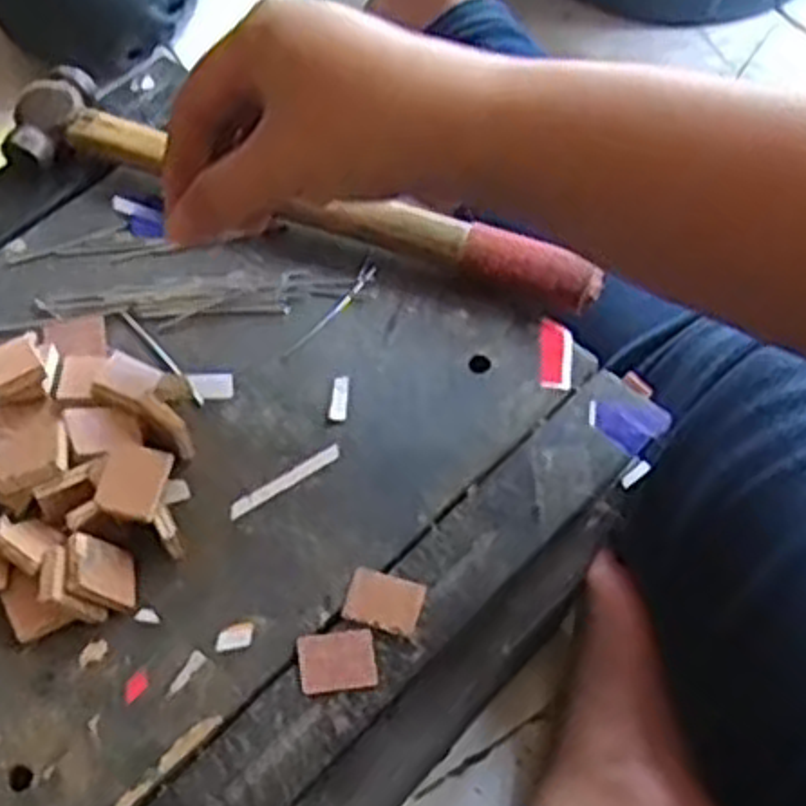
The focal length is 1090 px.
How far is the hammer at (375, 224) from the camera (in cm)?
42.4
